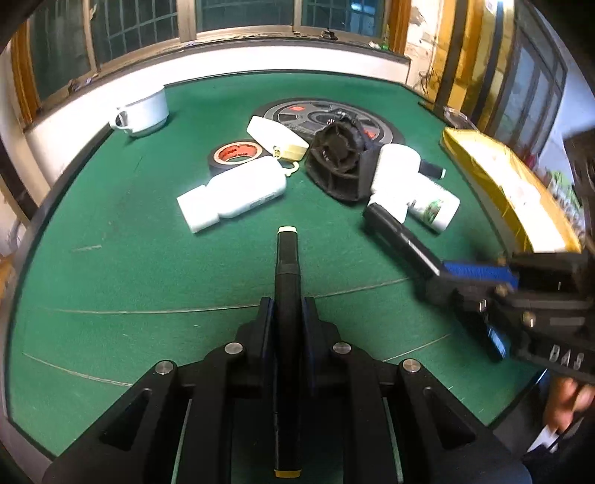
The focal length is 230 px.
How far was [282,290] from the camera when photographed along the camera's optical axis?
122mm

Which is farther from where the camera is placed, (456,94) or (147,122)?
(456,94)

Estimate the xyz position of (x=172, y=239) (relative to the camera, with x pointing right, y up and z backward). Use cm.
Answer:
(-8.6, 0.4, -16.0)

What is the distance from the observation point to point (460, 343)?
4.45 inches

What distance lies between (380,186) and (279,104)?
27.7cm

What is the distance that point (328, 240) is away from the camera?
6.41 inches

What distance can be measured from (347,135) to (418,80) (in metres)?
1.74

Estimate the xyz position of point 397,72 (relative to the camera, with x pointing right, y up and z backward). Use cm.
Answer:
(75.8, 116.9, -108.8)

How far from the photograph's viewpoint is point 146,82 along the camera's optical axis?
87.1 centimetres

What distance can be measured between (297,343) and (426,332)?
0.286ft

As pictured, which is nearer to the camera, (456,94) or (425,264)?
(425,264)

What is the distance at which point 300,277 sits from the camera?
130 millimetres

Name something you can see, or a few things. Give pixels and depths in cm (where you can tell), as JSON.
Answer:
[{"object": "yellow box", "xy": [510, 186]}, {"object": "black marker", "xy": [287, 261], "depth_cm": 13.4}, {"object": "white mug", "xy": [143, 112], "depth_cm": 24.5}, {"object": "black fan housing", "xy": [338, 164], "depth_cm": 16.7}, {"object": "green table", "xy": [112, 261], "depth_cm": 14.5}]

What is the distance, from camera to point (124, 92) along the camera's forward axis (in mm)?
858

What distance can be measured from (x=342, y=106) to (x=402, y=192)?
0.29 metres

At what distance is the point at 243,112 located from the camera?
0.31 meters

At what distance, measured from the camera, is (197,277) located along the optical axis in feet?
0.47

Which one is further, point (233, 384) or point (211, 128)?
point (211, 128)
